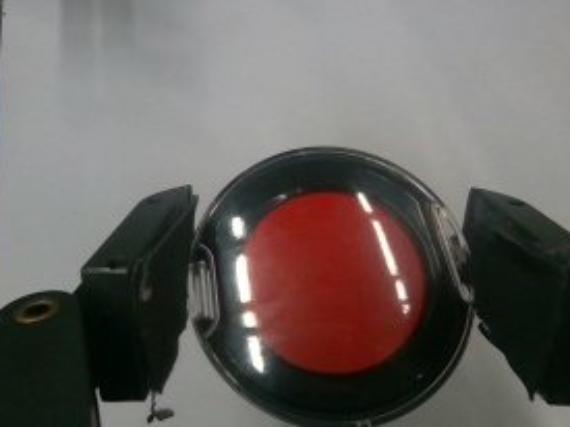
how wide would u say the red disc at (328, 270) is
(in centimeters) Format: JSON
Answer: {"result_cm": 3.2}
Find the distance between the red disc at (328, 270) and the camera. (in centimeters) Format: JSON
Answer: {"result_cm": 8.0}
